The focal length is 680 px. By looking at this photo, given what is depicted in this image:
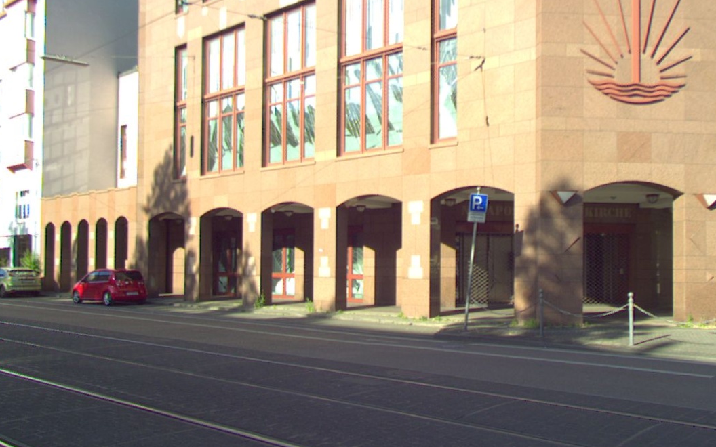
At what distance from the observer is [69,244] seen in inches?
1333

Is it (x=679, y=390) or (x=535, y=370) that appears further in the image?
(x=535, y=370)

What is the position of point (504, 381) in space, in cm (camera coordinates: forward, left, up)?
(1130, -246, -259)

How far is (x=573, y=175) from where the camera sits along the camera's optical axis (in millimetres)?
16987

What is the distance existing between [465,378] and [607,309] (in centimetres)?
1543

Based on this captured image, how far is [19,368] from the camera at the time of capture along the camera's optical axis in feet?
41.8

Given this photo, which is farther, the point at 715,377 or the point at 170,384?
the point at 715,377

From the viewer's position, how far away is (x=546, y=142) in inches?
669

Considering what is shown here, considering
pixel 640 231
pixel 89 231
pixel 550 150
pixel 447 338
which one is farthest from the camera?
pixel 89 231

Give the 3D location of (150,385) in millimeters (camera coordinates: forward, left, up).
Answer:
(10525, 3242, -2471)

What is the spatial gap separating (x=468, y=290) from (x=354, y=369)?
40.9ft

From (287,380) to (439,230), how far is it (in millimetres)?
9689

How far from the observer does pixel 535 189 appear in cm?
1724

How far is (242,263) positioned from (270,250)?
114 cm

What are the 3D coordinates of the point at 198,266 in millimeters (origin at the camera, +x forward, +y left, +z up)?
(26599, 6267, -1664)

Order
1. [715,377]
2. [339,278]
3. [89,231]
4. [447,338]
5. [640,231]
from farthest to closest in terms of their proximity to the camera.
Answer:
[89,231]
[640,231]
[339,278]
[447,338]
[715,377]

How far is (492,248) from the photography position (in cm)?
2521

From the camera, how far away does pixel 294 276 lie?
89.4ft

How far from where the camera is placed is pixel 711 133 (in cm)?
1743

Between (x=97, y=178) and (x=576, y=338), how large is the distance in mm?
30542

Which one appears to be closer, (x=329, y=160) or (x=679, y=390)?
(x=679, y=390)

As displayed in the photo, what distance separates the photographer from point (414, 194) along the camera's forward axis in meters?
19.7

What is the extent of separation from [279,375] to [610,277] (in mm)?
16960
